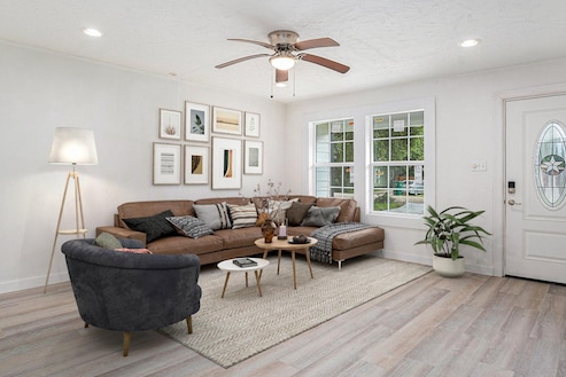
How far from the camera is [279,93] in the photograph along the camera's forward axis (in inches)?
234

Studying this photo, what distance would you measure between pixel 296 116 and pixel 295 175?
1.07 meters

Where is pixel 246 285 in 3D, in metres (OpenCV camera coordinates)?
(-0.39, 1.05, 3.89)

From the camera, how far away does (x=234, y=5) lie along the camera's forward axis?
2.90 meters

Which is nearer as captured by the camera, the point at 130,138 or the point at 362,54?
the point at 362,54

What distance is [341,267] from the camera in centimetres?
476

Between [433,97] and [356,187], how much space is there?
1724 mm

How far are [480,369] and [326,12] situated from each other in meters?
2.81

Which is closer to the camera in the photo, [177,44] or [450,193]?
[177,44]

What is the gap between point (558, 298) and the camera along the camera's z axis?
3.55 m

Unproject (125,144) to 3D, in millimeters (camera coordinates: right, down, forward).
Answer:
(-1986, -548, 4705)

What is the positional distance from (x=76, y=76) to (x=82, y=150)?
1.04m

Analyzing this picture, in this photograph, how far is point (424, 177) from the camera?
5.10m

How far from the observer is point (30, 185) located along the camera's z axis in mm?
3977

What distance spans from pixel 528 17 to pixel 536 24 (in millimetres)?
200

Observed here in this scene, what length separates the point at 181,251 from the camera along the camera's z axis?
4172 millimetres

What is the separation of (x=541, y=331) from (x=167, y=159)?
4.55 m

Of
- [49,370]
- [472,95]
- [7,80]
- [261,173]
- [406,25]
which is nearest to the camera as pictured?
[49,370]

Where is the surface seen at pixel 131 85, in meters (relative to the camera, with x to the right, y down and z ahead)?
(-1.92, -1.31, 4.74)

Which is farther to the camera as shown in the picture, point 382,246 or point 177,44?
point 382,246

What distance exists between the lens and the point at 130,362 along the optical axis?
2.37 meters

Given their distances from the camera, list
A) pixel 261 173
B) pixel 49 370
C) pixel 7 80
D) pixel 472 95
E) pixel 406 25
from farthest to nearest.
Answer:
pixel 261 173 → pixel 472 95 → pixel 7 80 → pixel 406 25 → pixel 49 370

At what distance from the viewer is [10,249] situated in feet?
12.7
